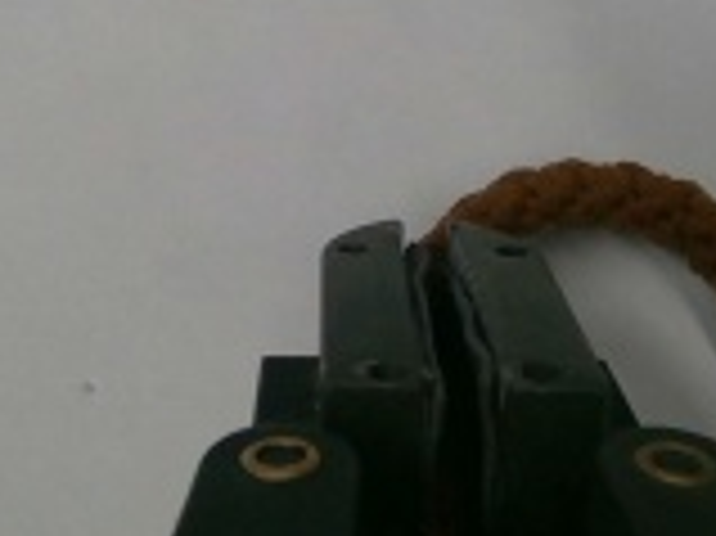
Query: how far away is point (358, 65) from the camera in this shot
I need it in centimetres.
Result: Roughly 13.1 centimetres from the viewpoint.
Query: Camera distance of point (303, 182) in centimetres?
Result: Estimated at 12.9 centimetres.
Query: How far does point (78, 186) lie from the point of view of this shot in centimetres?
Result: About 13.3 centimetres from the camera.
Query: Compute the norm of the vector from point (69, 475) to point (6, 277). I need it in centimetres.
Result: About 2.8 centimetres, straight-line.
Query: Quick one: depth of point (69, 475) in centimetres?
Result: 12.4 centimetres, roughly.
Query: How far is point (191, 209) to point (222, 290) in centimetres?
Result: 1.2 centimetres or so.
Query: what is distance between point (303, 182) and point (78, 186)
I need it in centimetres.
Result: Around 3.2 centimetres.
